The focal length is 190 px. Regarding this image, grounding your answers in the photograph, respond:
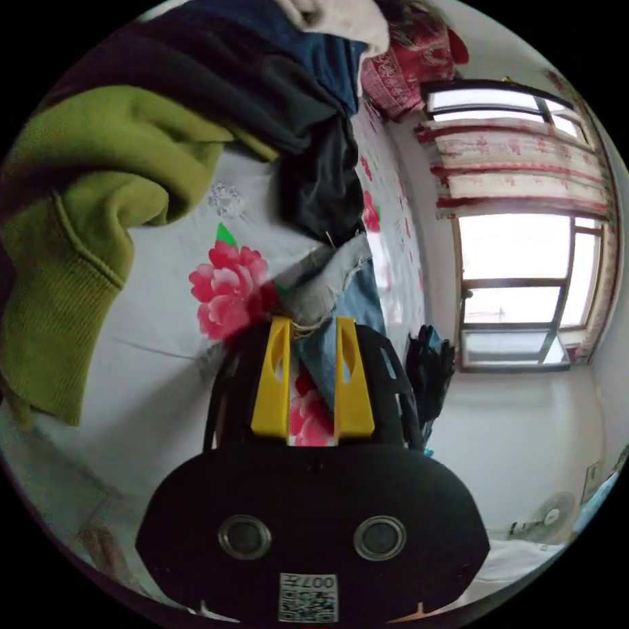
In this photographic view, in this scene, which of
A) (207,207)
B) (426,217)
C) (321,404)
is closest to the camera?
(207,207)

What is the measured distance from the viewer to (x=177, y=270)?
0.113m

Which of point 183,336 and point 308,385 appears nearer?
point 183,336

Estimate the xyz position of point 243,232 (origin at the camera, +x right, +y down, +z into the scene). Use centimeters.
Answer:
(-6.6, -7.5, 16.0)

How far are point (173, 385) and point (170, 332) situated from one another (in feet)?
0.121

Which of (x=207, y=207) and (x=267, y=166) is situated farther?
(x=267, y=166)

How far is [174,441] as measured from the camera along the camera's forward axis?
0.097 meters

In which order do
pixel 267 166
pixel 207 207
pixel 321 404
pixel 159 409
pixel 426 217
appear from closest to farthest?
pixel 159 409 → pixel 207 207 → pixel 267 166 → pixel 321 404 → pixel 426 217

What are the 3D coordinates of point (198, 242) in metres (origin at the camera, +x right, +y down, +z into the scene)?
(-0.089, -0.055, 0.125)

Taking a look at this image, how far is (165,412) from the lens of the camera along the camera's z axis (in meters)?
0.097

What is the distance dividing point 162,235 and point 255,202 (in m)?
0.100

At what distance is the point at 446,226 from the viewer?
1.436 meters

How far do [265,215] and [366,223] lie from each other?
32.5cm

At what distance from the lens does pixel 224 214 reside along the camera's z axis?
143 millimetres

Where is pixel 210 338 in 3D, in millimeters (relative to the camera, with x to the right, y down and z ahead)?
(-80, 18, 133)

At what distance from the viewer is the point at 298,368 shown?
0.210 meters

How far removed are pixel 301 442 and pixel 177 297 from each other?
0.210 metres

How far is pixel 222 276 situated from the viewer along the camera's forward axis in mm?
144

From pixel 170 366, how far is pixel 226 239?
0.357ft

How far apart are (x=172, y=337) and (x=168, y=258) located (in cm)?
5.5

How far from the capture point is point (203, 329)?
0.424ft

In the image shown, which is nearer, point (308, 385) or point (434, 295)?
point (308, 385)

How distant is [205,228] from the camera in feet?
0.424
